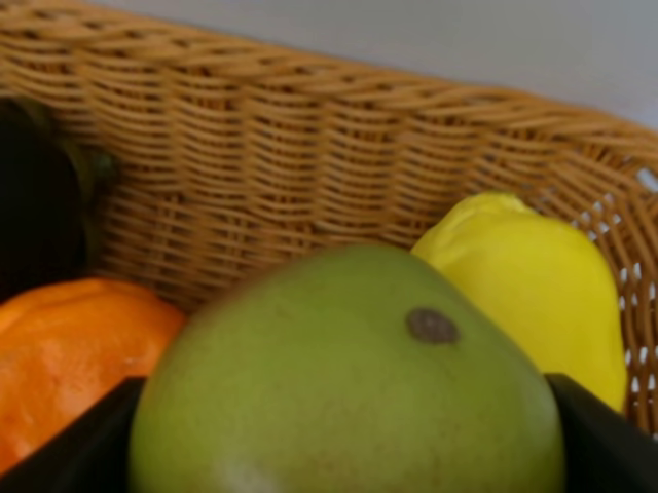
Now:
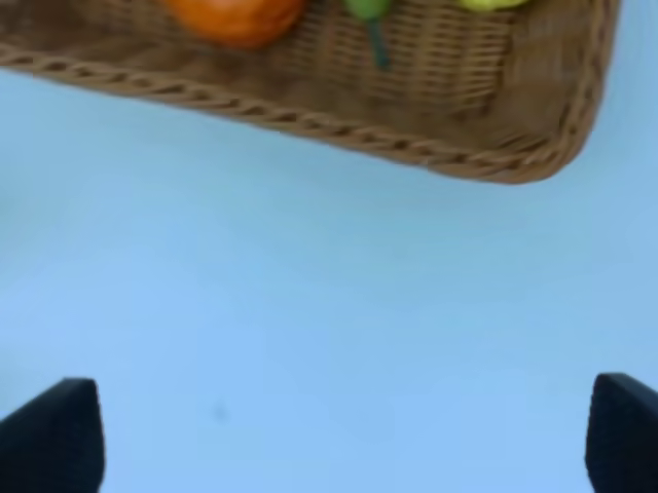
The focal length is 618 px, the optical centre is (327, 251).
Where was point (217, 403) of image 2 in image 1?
out of view
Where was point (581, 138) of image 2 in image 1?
out of view
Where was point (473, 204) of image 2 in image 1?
out of view
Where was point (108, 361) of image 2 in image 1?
out of view
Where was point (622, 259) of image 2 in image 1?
out of view
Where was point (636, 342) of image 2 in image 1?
out of view
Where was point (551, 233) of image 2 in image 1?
out of view
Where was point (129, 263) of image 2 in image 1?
out of view
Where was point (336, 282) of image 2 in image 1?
out of view
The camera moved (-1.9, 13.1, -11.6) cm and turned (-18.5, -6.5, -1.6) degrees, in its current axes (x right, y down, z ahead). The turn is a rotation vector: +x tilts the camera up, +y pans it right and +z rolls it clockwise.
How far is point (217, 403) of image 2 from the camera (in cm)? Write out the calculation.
Match in image 1: out of view, so can't triangulate
Depth by eye ≈ 35.7 cm
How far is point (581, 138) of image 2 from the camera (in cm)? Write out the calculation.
Match in image 1: out of view, so can't triangulate
Depth by eye ≈ 27.2 cm
